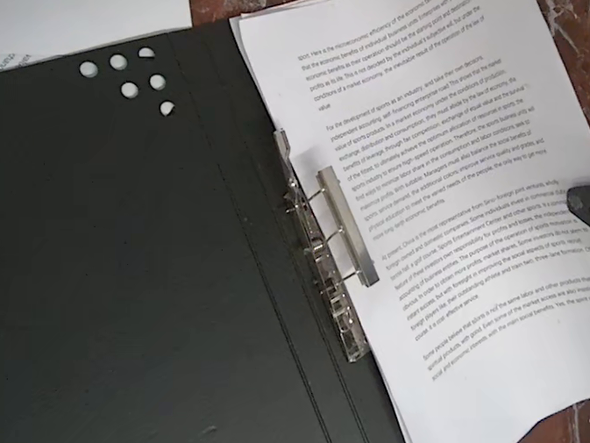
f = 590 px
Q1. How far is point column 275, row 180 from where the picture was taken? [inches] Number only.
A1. 13.9

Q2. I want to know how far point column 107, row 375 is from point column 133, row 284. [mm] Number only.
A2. 40

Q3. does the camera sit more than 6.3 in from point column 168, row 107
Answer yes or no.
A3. Yes.

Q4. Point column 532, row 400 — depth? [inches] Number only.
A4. 15.9

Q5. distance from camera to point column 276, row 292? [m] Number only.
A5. 0.345

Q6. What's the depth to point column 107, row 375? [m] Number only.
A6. 0.308

